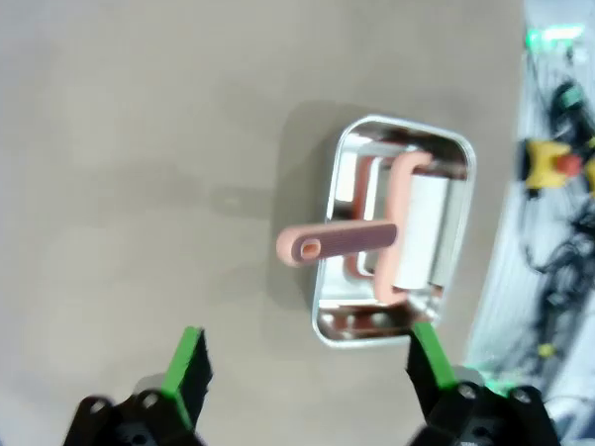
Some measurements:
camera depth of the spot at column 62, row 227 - 25 centimeters.
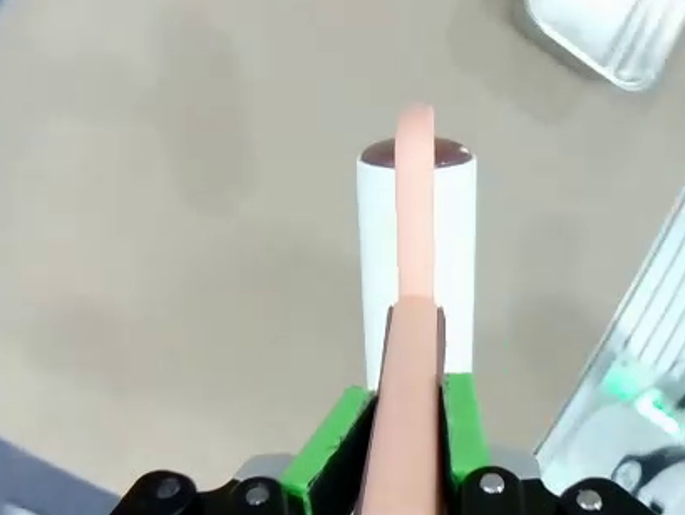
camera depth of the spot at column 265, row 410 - 50 centimeters.
